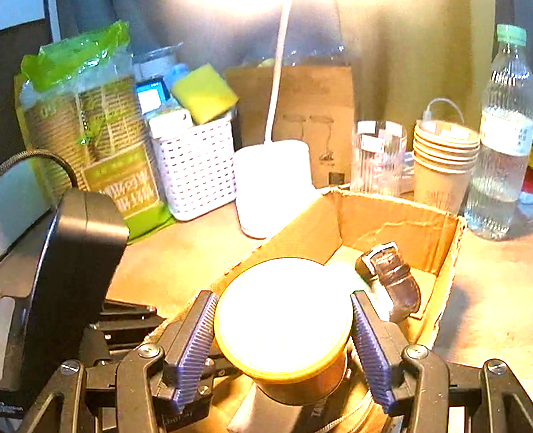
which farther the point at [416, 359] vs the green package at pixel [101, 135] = green package at pixel [101, 135]
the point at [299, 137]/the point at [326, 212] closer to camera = point at [326, 212]
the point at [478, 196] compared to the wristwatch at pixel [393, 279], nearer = wristwatch at pixel [393, 279]
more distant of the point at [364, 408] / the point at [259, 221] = point at [259, 221]
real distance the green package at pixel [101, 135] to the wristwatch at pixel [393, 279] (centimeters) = 30.5
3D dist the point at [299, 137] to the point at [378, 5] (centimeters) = 24.4
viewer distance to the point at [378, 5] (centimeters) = 31.2
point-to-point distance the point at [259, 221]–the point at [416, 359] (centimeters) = 26.4
